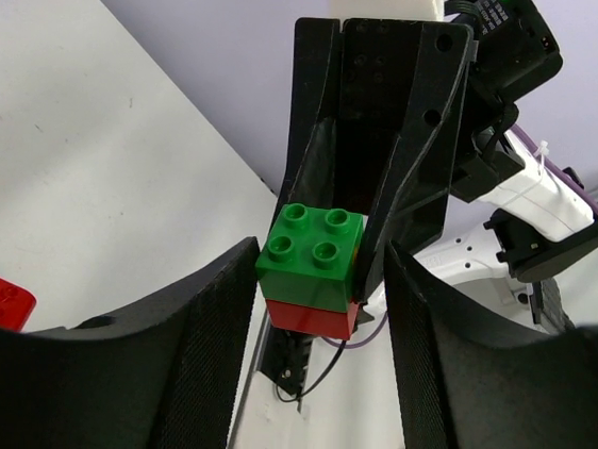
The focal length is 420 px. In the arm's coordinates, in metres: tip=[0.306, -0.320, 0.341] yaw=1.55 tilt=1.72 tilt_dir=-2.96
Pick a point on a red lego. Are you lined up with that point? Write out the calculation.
Red lego: at (16, 302)
Going straight down, the gripper lands at: (319, 245)
Offset right in the picture ≈ -0.029 m
Offset up in the picture ≈ 0.074 m, after correcting for the viewing angle (in raw pixels, the point is below the landing spot)
Picture right, in the arm's axes = (cos(yaw), sin(yaw)) = (cos(1.55), sin(1.55)) = (0.021, 1.000)
Picture up, in the arm's axes = (-sin(yaw), cos(yaw)) = (-1.000, 0.021)
Move = offset right × picture right + offset up × picture up = -0.029 × (0.021, 1.000) + 0.074 × (-1.000, 0.021) = (-0.075, -0.027) m
Target = tip + move = (0.306, -0.320) + (-0.075, -0.027) = (0.231, -0.347) m
Length of the move = √((-0.075)² + (-0.027)²) = 0.080 m
Lined up (within 0.02 m)? 0.080 ≥ 0.02, so no
